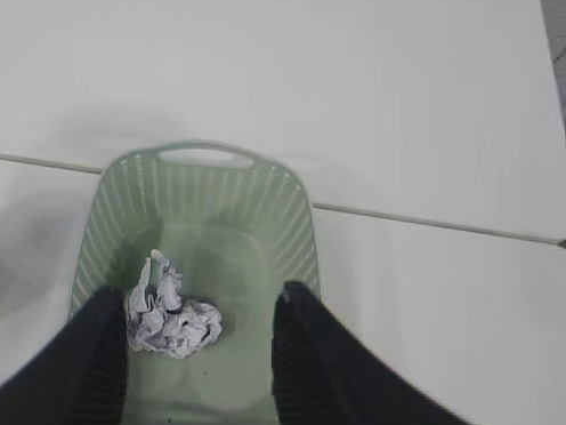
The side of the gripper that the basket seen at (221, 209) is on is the right.
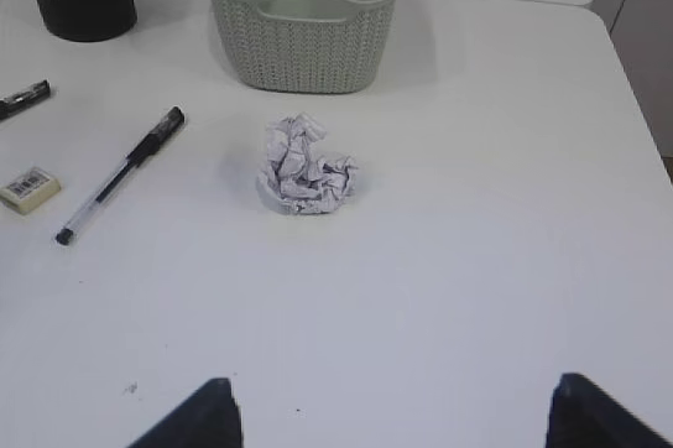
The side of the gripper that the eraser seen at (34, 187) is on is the left.
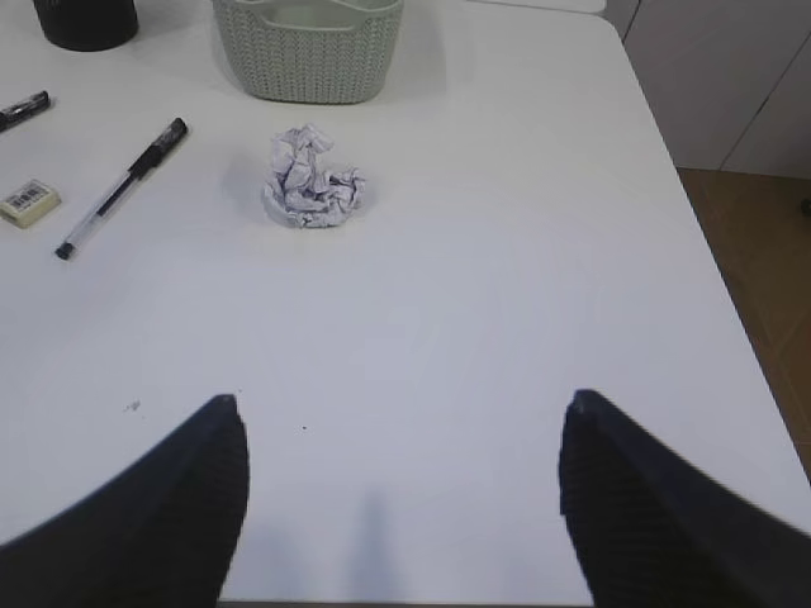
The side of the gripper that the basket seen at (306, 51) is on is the left.
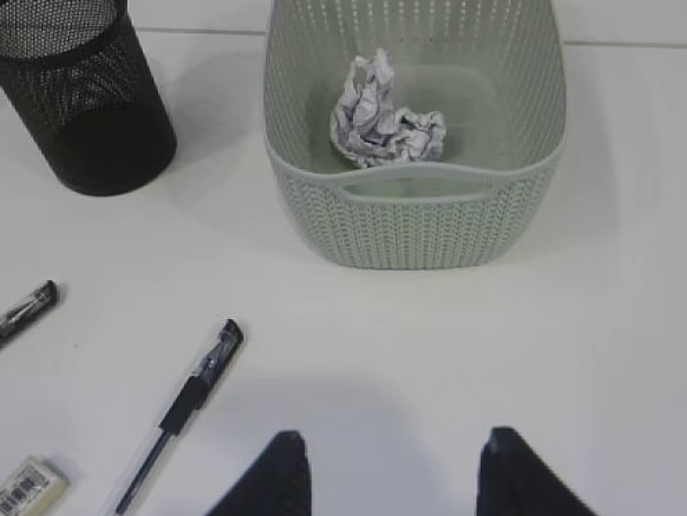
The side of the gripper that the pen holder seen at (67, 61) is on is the left.
